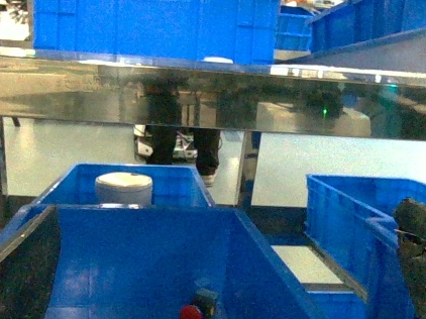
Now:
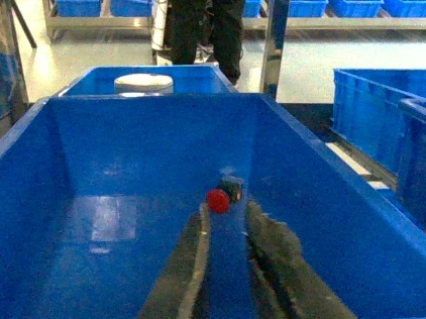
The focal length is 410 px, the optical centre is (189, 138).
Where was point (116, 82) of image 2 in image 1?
[97, 181]
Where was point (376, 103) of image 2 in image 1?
[345, 213]
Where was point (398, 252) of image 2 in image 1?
out of view
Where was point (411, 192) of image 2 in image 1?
[380, 312]
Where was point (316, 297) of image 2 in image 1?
on the gripper
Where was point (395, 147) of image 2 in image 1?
[364, 261]
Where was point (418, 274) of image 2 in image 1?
out of view
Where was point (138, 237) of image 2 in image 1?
out of view
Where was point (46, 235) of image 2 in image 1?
out of view
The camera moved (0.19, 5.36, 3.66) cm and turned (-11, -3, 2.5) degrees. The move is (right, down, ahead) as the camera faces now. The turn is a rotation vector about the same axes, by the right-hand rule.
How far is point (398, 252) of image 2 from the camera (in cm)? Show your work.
Match in image 1: out of view, so can't triangulate
Estimated depth ~ 28.6 cm
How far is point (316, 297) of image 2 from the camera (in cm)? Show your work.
Match in image 1: it moves with the camera, so can't triangulate
Estimated depth ~ 6.9 cm
